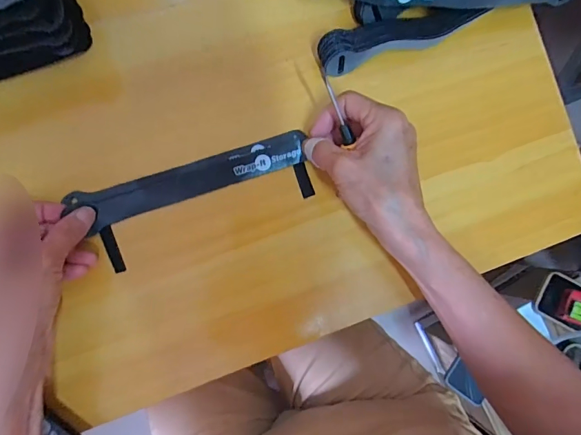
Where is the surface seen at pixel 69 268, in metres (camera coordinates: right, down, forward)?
(-0.161, 0.038, 0.298)

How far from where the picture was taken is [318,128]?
1.043 feet

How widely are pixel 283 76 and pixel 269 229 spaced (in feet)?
0.425

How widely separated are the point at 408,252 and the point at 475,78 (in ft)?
0.629

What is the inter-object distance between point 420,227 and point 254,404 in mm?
270

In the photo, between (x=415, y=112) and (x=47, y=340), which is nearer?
(x=47, y=340)

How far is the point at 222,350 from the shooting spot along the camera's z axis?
334 mm

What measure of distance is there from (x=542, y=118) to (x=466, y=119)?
7.2 centimetres

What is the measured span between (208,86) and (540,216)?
318 millimetres

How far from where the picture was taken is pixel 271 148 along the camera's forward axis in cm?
33.3

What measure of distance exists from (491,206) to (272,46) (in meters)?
0.241

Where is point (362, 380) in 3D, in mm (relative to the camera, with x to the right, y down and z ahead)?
(74, 166, 410)

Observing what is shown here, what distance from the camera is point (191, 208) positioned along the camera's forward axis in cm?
33.4

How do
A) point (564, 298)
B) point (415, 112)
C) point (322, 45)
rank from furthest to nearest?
point (564, 298), point (415, 112), point (322, 45)

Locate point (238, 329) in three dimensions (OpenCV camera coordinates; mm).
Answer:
(-43, 93, 337)

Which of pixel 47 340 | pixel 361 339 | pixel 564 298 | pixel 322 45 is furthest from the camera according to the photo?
pixel 564 298

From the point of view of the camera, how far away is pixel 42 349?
0.844 feet

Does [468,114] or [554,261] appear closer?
[468,114]

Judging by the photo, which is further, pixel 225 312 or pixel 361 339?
pixel 361 339

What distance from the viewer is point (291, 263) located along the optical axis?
34.3 cm

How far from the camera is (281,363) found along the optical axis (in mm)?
426

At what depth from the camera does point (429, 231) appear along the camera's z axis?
0.269 meters

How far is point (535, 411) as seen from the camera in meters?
0.273
